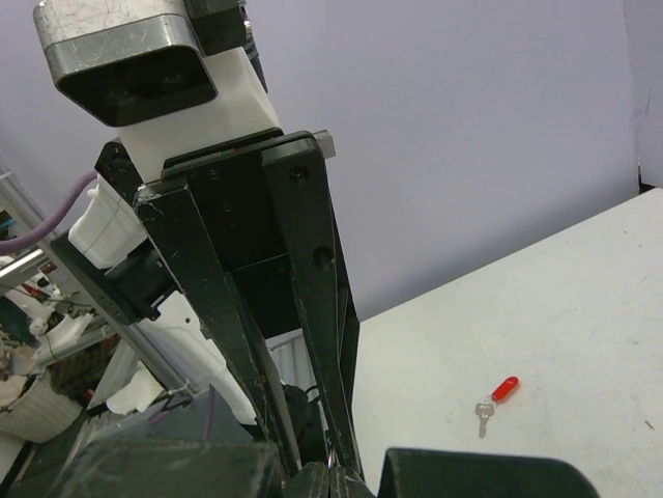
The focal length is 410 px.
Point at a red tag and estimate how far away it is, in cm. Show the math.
Pixel: (503, 389)
Opposite edges: (492, 400), (518, 378)
Apparent size = √((518 − 492)² + (400 − 378)²) = 34 px
True size ≈ 4.5 cm
Distance = focal length × true size / apparent size = 410 × 4.5 / 34 = 54.3 cm
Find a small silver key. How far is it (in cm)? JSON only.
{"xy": [483, 417], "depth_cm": 52.7}
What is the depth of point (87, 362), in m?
1.193
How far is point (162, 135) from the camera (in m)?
0.137
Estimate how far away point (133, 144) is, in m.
0.136
